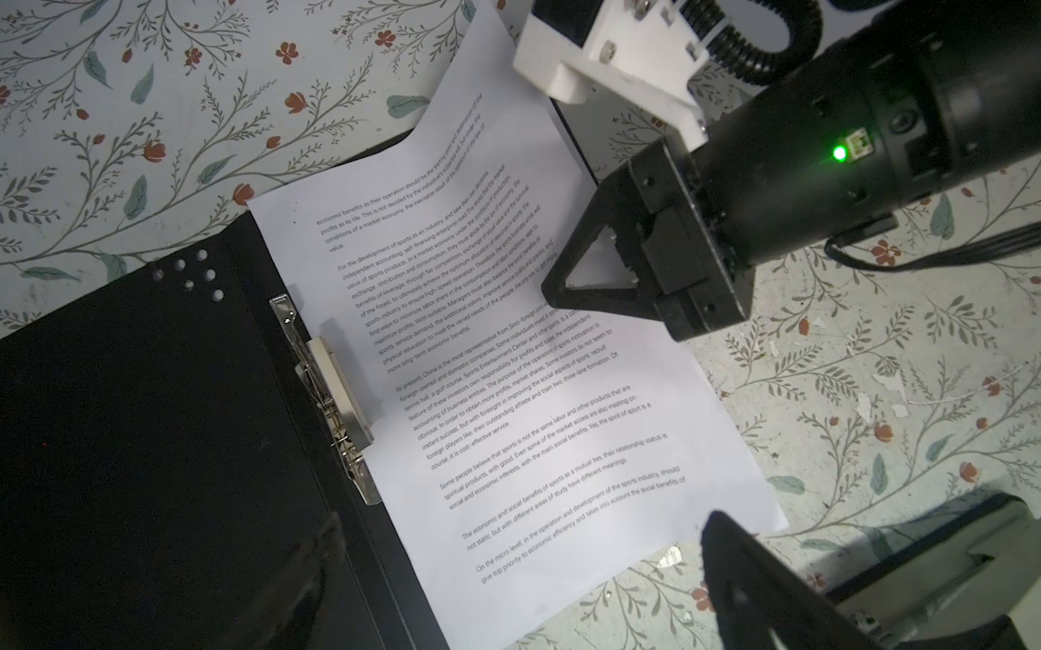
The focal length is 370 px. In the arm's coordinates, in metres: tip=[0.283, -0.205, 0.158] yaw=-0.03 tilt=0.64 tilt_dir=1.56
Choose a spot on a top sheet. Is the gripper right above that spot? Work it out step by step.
Top sheet: pixel (507, 361)
Where the gripper would land: (519, 450)
Error right in the image ≈ -0.008 m
Error up in the image ≈ 0.054 m
Image right, in the arm's axes = (cos(yaw), sin(yaw)) = (cos(-0.03), sin(-0.03)) = (1.000, -0.030)
Image up, in the arm's axes = (-sin(yaw), cos(yaw)) = (0.030, 1.000)
Move = error right · image right + error up · image up = -0.008 · (1.000, -0.030) + 0.054 · (0.030, 1.000) = (-0.006, 0.054) m
New position = tip + move = (0.283, -0.205) + (-0.006, 0.054) = (0.277, -0.151) m
Distance to move = √((-0.006)² + 0.054²) = 0.054 m
Lined up (within 0.02 m)? 0.054 ≥ 0.02, so no
